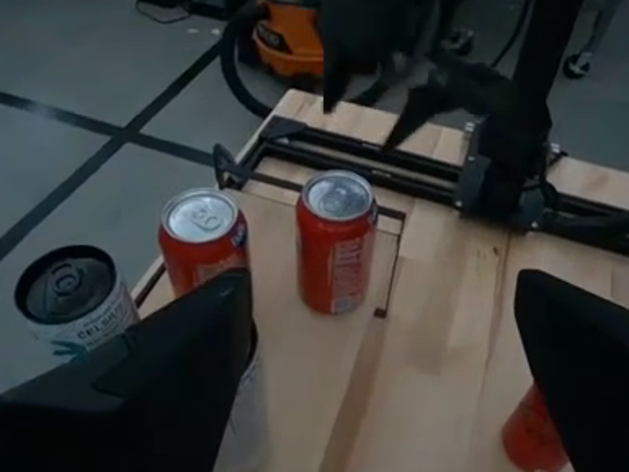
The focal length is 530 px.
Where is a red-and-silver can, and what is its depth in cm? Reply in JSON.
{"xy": [203, 232], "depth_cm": 36.1}
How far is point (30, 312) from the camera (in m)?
0.283
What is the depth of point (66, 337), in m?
0.283
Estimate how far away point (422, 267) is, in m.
0.700
